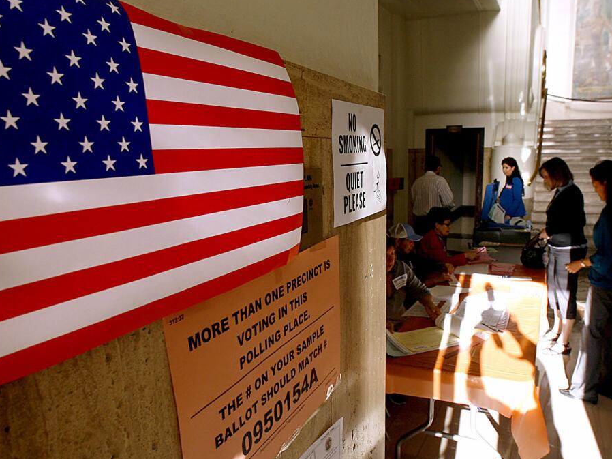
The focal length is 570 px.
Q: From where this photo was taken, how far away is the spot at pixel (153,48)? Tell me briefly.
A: The spot at pixel (153,48) sits about 99.7 centimeters away.
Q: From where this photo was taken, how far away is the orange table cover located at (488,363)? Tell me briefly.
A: The orange table cover located at (488,363) sits about 255.7 centimeters away.
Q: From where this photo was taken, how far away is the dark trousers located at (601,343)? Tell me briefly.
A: The dark trousers located at (601,343) sits about 372.5 centimeters away.
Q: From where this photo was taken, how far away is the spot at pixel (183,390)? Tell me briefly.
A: The spot at pixel (183,390) sits about 112.9 centimeters away.
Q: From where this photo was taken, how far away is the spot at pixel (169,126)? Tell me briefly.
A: The spot at pixel (169,126) sits about 101.3 centimeters away.
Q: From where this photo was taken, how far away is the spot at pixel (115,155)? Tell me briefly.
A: The spot at pixel (115,155) sits about 95.0 centimeters away.
